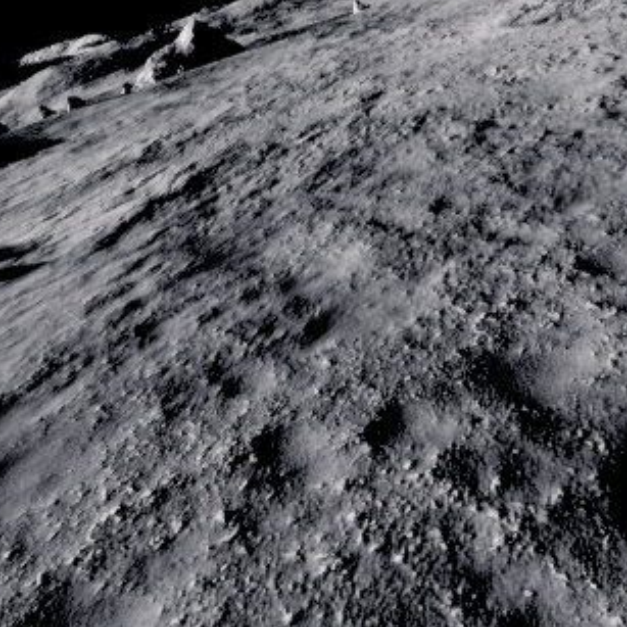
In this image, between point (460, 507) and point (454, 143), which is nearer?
point (460, 507)

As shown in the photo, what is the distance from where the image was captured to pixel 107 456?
624 centimetres

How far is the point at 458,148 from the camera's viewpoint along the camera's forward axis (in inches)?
520

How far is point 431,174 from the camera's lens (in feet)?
40.0

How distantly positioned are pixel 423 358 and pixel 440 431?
4.17 ft

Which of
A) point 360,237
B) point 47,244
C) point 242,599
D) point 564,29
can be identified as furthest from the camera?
point 564,29

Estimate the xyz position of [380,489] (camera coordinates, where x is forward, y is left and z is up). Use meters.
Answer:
(4.85, -0.49, -1.31)

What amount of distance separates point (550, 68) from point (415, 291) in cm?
1193

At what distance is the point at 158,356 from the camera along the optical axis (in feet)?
26.8

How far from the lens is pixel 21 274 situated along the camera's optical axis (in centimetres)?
1426

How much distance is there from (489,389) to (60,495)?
3.95 m

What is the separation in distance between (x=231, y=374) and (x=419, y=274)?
9.19 feet

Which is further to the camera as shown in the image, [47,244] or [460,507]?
[47,244]

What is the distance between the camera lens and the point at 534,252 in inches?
315

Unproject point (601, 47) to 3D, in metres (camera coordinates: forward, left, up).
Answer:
(17.33, -7.44, 6.88)

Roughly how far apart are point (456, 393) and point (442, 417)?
379 mm

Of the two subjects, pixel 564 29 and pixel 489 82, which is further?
pixel 564 29

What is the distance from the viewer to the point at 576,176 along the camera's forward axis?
9899mm

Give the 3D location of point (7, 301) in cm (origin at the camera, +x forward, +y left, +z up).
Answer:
(1251, 597, 23)

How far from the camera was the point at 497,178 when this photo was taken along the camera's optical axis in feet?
35.8

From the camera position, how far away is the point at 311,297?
8.70 metres

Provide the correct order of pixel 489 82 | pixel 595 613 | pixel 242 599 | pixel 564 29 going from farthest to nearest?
pixel 564 29
pixel 489 82
pixel 242 599
pixel 595 613

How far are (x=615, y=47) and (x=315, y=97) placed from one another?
1193 centimetres
